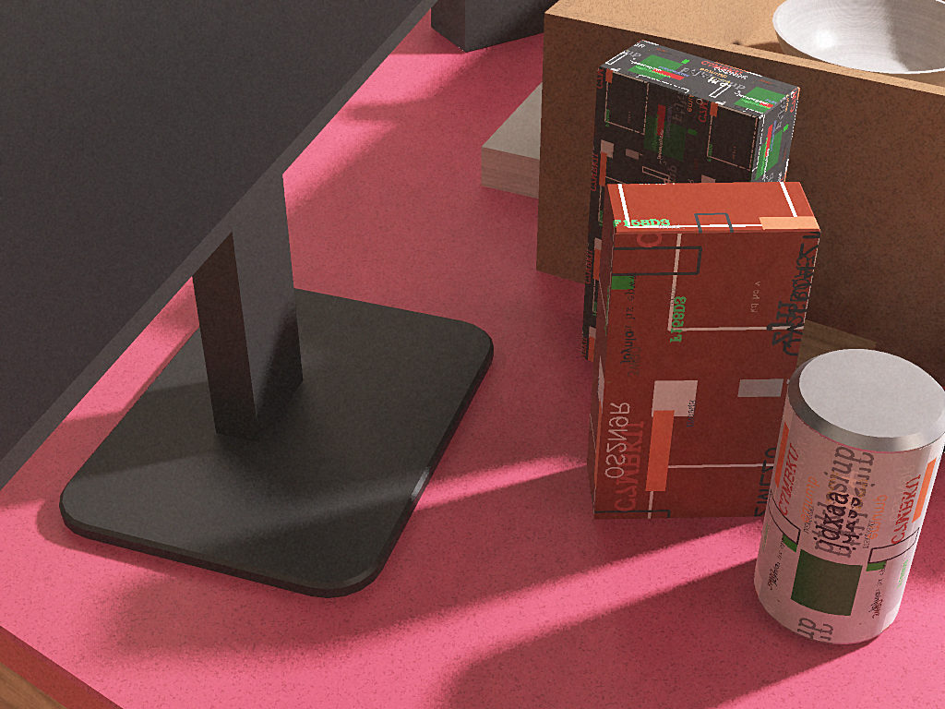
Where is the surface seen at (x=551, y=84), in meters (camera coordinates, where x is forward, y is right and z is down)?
(0.766, 0.045, -0.153)

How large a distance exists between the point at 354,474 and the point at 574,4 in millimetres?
290

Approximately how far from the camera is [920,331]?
29.16 inches

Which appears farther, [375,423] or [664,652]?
[375,423]

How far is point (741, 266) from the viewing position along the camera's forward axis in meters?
0.579

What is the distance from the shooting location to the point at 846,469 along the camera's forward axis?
54.1cm

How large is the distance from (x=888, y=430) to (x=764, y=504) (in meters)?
0.138

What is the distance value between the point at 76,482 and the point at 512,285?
0.292m

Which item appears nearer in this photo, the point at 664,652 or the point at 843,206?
the point at 664,652

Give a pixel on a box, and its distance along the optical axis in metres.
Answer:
[695, 344], 0.604 metres

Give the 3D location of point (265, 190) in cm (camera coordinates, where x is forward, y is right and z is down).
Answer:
(62.6, -9.6, -7.6)

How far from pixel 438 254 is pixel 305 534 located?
0.268 meters

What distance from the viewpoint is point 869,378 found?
1.843 feet

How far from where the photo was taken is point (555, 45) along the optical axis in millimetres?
751

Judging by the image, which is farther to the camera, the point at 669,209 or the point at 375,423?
the point at 375,423

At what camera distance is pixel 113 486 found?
67.4 centimetres

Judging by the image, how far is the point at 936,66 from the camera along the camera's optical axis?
1044mm

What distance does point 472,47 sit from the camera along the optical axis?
109.7 centimetres

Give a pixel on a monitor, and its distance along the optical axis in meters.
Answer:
[133,218], 0.516 meters
